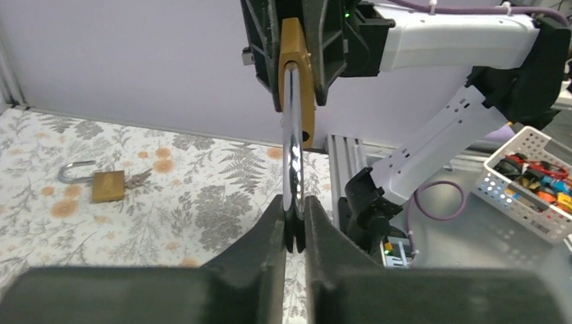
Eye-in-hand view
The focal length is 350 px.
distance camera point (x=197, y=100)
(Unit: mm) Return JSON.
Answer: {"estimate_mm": 819}
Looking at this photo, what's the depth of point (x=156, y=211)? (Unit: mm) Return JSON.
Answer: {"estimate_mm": 632}
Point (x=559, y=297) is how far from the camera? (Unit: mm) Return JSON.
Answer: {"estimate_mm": 619}
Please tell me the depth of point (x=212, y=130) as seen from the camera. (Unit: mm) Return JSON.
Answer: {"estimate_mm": 874}
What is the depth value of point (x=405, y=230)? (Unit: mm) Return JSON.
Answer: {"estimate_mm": 680}
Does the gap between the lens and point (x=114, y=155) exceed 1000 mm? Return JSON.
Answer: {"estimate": false}
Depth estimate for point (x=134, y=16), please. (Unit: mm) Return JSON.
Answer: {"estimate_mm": 700}
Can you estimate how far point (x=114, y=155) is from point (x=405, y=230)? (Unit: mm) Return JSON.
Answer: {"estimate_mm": 597}
